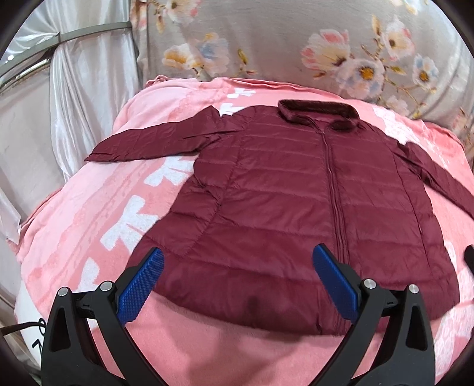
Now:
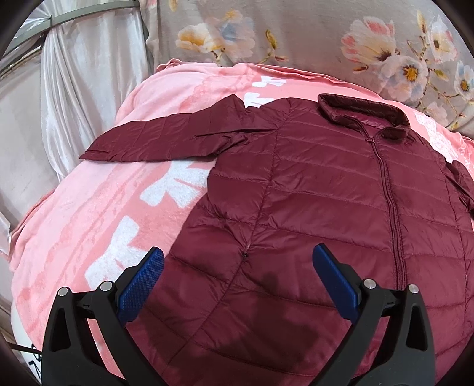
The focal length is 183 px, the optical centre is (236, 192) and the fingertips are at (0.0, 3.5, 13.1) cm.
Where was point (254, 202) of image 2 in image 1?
[225, 175]
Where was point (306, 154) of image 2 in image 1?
[264, 144]
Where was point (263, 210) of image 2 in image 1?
[231, 179]
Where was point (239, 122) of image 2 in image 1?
[215, 126]
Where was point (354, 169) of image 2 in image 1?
[300, 152]
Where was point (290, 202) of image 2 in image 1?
[249, 173]
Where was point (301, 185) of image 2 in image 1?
[257, 163]
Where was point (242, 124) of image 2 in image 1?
[217, 128]
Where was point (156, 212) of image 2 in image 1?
[157, 189]
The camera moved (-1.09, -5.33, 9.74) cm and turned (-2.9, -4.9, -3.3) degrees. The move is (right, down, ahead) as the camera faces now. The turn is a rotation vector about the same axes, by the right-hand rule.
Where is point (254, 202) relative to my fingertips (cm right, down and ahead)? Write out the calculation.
Match in image 1: (225, 175)
Lens distortion: small
Corrected for the turn = (225, 175) rotated by (2.9, 4.9, 3.3) degrees = (242, 165)
Parallax in y = 165 - 202 = -37 px
Pixels from centre = 165 - 192 = -27 px
Depth = (focal length * move down - pixels from centre * move ahead) / parallax = (183 * (-5.33) - (-27) * 9.74) / (-37) = (-975.39 - (-262.98)) / (-37) = -712.41 / (-37) = 19.3 cm
Right of the camera = (x - centre x) * depth / focal length = (254 - 236) * 19.3 / 183 = 1.9 cm
Down from the camera = (y - centre y) * depth / focal length = (202 - 192) * 19.3 / 183 = 1.1 cm
Offset = (right, down, depth) - fingertips = (1.9, 1.1, 19.3) - (0.0, 3.5, 13.1) = (1.9, -2.4, 6.2) cm
Would the fingertips close on that exact spot? no
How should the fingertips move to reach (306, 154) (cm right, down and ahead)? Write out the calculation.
Match in image 1: (264, 144)
Lens distortion: too large to triangulate
Depth by eye ~ 24.6 cm
Right of the camera ~ 10.1 cm
Down from the camera ~ -5.5 cm
Offset = (right, down, depth) - fingertips = (10.1, -5.5, 24.6) - (0.0, 3.5, 13.1) = (10.1, -9.0, 11.5) cm
Would the fingertips close on that exact spot? no
